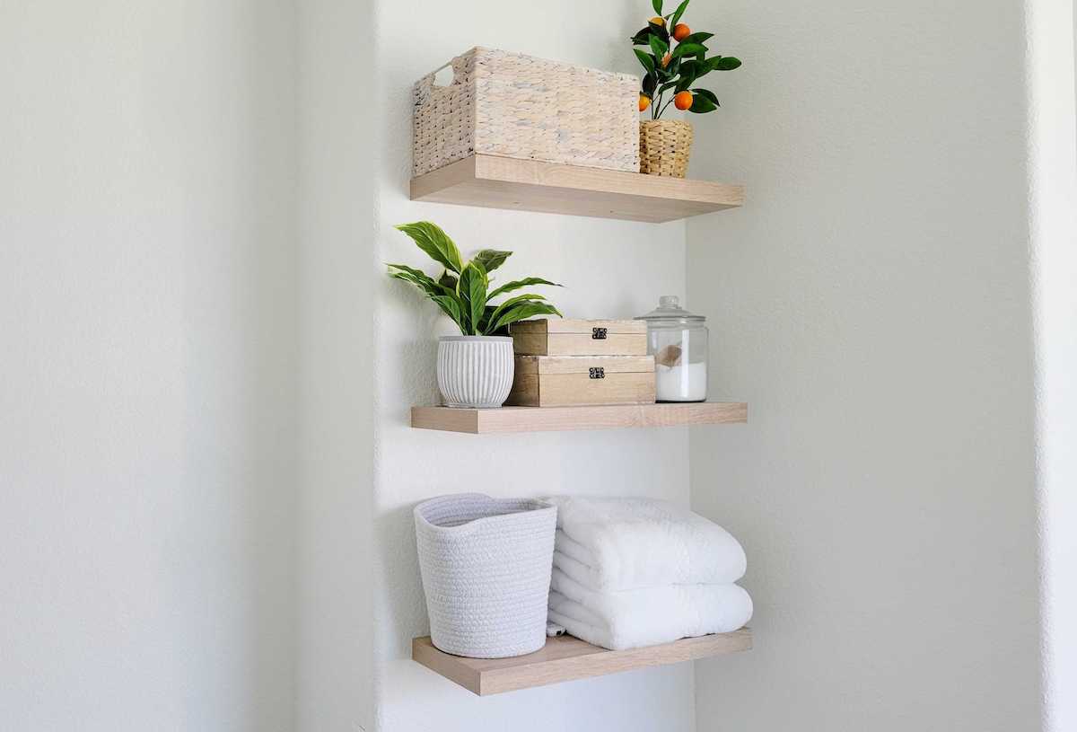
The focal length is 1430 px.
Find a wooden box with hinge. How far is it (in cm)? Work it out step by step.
Location: (582, 381)
Opposite edges: (512, 383), (653, 378)
Apparent span = √((653 - 512)² + (383 - 378)²) = 141 px
True span ≈ 22.1 cm
Depth = focal length · true span / apparent span = 1430 · 22.1 / 141 = 224.1 cm
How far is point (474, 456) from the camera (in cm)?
231.1
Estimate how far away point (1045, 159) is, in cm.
202.7
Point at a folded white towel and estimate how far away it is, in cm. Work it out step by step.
Location: (641, 543)
Opposite edges: (556, 533), (747, 560)
Apparent span = √((747 - 556)² + (560 - 533)²) = 193 px
True span ≈ 30.1 cm
Depth = focal length · true span / apparent span = 1430 · 30.1 / 193 = 223.0 cm
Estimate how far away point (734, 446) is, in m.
2.483
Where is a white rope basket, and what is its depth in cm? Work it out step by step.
Location: (485, 572)
Opposite edges: (477, 493), (494, 657)
Apparent span = √((494 - 477)² + (657 - 493)²) = 165 px
True span ≈ 24.4 cm
Depth = focal length · true span / apparent span = 1430 · 24.4 / 165 = 211.5 cm
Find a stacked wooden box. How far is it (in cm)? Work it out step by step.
Location: (582, 364)
Opposite edges: (516, 362), (653, 364)
Apparent span = √((653 - 516)² + (364 - 362)²) = 137 px
True span ≈ 21.6 cm
Depth = focal length · true span / apparent span = 1430 · 21.6 / 137 = 225.5 cm
